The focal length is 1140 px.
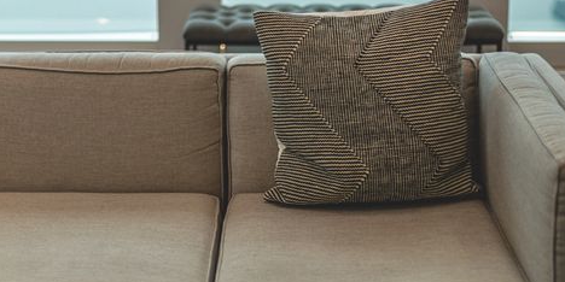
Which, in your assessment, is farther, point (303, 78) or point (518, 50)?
point (518, 50)

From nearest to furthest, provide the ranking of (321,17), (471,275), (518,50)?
1. (471,275)
2. (321,17)
3. (518,50)

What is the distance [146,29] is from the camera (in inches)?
181

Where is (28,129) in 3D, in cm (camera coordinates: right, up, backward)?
(-61, 3, -273)

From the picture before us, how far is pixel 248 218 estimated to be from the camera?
2.53 meters

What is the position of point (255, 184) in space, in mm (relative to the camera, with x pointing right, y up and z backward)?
(-65, -105, -2722)

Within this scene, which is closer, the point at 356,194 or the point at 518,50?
the point at 356,194

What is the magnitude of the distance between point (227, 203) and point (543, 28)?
223 cm

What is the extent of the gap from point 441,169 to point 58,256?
0.87 metres

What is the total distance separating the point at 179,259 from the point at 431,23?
793 millimetres

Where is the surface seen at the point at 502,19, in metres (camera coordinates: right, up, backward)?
(0.87, 0.48, -4.51)

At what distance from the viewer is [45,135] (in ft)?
8.94

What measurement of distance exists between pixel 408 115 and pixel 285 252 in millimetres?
450

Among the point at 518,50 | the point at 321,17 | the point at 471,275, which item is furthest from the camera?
the point at 518,50

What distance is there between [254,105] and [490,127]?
0.56m

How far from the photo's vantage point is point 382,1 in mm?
4544

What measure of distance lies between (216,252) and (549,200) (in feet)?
2.40

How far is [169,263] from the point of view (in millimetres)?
2292

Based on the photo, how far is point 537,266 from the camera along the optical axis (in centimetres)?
216

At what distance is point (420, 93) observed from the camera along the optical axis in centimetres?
254

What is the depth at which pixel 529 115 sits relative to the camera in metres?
2.31

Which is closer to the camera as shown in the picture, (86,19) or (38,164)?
(38,164)

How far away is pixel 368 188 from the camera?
8.35 feet
